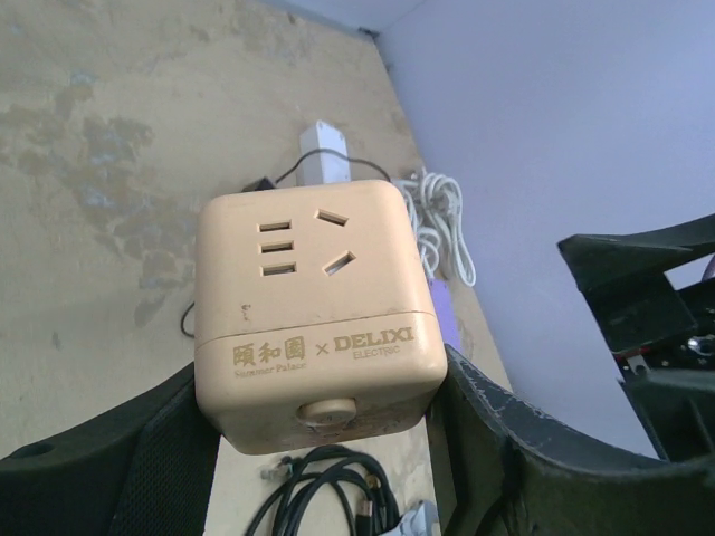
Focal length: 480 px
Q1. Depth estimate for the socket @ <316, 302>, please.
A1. 108 millimetres from the camera.

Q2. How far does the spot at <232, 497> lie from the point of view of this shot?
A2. The depth is 357 millimetres.

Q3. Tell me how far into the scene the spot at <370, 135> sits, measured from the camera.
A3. Around 702 millimetres.

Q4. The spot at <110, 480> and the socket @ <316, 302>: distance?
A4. Close to 52 millimetres.

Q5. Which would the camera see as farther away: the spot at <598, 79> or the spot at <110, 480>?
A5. The spot at <598, 79> is farther.

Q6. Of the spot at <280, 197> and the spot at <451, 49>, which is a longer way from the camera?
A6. I'd go with the spot at <451, 49>.

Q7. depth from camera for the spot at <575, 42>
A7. I'd say 707 millimetres.

